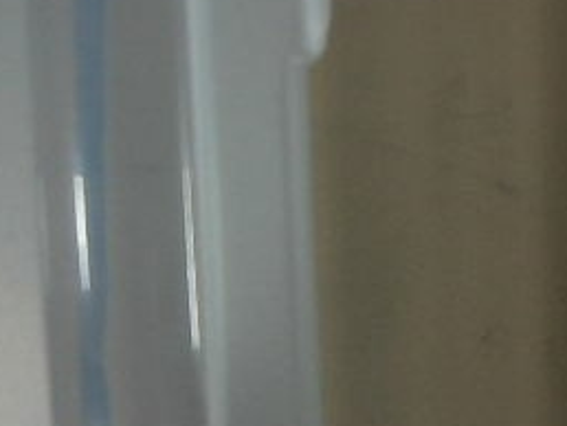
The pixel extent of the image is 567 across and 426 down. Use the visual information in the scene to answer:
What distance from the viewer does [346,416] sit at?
33.5cm

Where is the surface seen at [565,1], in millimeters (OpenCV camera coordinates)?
(86, -65, 303)

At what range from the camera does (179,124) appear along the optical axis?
1.060ft

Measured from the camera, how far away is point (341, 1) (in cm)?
31.2

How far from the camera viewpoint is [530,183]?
0.314 meters

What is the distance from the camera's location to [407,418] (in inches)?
13.10

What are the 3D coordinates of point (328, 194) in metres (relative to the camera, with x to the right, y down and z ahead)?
(0.014, -0.006, 0.323)

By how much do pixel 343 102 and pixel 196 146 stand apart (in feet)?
0.155

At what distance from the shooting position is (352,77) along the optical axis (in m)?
0.315

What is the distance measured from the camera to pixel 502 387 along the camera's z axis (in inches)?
12.88

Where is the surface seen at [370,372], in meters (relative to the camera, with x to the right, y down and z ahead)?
(0.028, 0.051, 0.332)

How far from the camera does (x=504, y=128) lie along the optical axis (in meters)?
0.312

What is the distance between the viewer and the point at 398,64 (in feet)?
1.026
